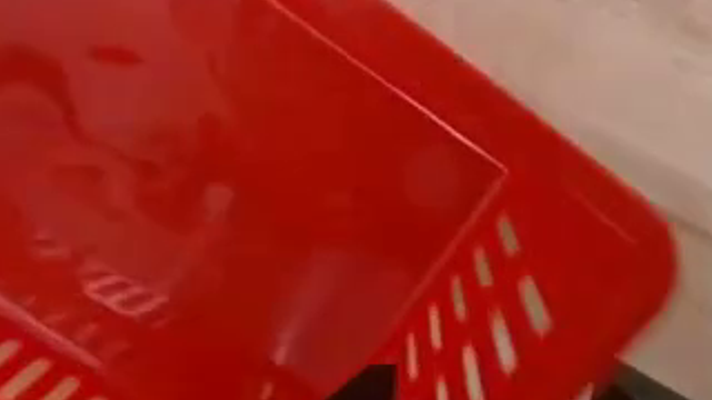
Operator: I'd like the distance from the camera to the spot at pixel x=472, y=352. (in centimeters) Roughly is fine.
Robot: ~12 cm
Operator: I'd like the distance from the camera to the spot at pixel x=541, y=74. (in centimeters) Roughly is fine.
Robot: ~13 cm
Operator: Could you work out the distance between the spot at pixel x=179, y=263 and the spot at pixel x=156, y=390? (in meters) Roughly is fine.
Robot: ~0.03 m
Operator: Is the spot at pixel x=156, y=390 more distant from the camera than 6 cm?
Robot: Yes
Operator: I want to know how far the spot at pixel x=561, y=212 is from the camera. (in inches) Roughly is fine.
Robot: ~5 in
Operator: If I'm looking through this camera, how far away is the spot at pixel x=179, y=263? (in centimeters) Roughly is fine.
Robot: ~15 cm
